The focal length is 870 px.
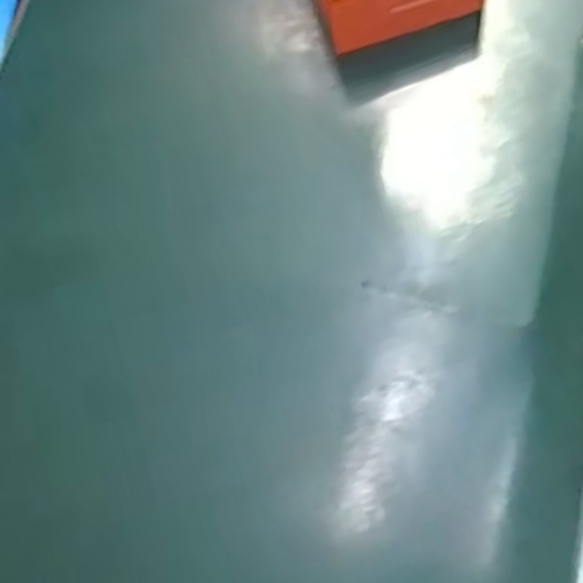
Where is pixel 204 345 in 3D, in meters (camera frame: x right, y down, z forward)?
(-0.049, 0.031, 0.504)

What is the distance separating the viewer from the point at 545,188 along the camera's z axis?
0.488 meters

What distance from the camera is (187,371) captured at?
503mm

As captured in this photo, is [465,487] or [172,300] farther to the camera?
[172,300]

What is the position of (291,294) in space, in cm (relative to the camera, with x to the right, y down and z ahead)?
(0.0, 0.1, 49.5)

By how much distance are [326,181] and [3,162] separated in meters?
0.190

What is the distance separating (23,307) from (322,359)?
17.4 centimetres

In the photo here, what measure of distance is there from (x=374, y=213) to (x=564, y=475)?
177 mm

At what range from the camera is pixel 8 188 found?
1.713ft

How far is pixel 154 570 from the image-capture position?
0.471 meters

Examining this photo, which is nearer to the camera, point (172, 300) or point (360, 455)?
point (360, 455)

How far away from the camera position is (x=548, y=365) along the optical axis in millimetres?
457

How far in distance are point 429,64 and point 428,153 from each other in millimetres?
60

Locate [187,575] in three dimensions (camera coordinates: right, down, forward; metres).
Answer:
(-0.054, 0.149, 0.468)

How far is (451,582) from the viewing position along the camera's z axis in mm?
442

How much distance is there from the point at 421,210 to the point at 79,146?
209 mm

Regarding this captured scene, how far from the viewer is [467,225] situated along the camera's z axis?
0.487 meters

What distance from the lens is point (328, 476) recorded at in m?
0.471

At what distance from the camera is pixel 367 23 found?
50.4cm

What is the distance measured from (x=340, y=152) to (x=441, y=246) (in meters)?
0.084
